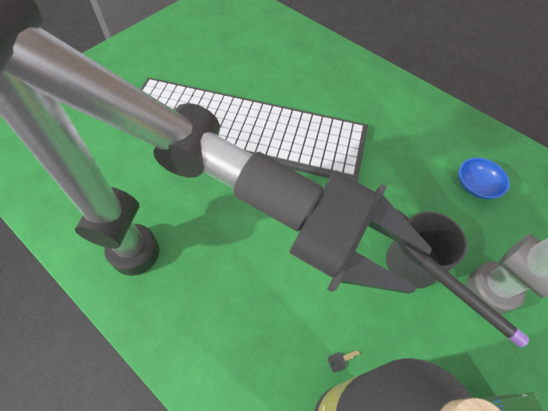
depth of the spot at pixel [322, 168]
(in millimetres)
The spot at pixel [322, 168] lies at roughly 616 millimeters from the camera.
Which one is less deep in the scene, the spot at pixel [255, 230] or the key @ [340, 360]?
From the camera's viewpoint, the closer of the spot at pixel [255, 230] and the key @ [340, 360] is the key @ [340, 360].
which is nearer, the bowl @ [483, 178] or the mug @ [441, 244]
For the bowl @ [483, 178] versus the mug @ [441, 244], closer to the camera is the mug.
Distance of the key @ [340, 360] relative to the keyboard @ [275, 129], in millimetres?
Between the keyboard @ [275, 129] and the key @ [340, 360], the distance is 389 millimeters.
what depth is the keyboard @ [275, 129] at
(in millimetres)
The keyboard @ [275, 129] has a depth from the camera of 654 millimeters.
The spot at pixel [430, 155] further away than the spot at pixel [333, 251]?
yes
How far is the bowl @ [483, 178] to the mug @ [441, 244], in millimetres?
Between the bowl @ [483, 178] and the mug @ [441, 244], the distance is 181 millimeters.
